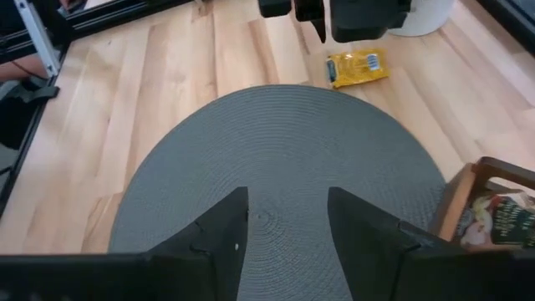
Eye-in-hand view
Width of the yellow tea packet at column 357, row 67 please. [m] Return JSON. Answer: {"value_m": 0.073}
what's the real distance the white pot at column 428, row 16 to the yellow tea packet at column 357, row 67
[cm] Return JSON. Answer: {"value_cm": 10.6}
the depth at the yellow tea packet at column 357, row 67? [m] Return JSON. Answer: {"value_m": 0.357}
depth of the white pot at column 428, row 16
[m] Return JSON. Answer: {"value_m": 0.340}
